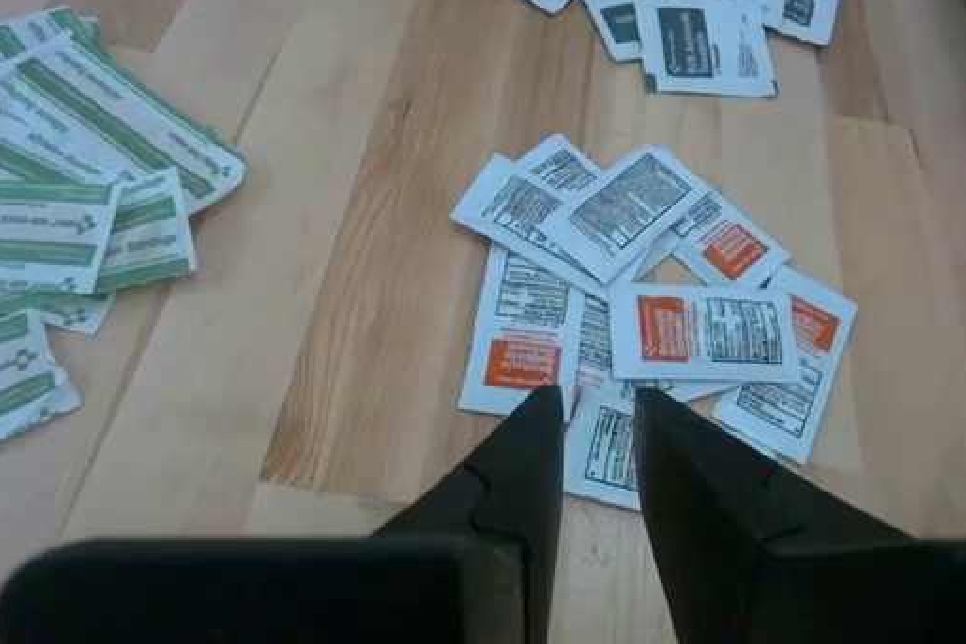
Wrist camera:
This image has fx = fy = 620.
Operator: If the frame stays fixed, which way must the picture move to put the white paper packet near (2, 387) in the centre, right or left?
Robot: right
Operator: Should someone push the white antiseptic towelette packet near (61, 88) leftward, as the camera sees it, to bring it within the gripper's reach?
Robot: no
Operator: Holding the white paper packet near (2, 387) still, which way must the gripper be shifted, right or left as the camera sees it, to end up at the white paper packet near (2, 387)?
Robot: left
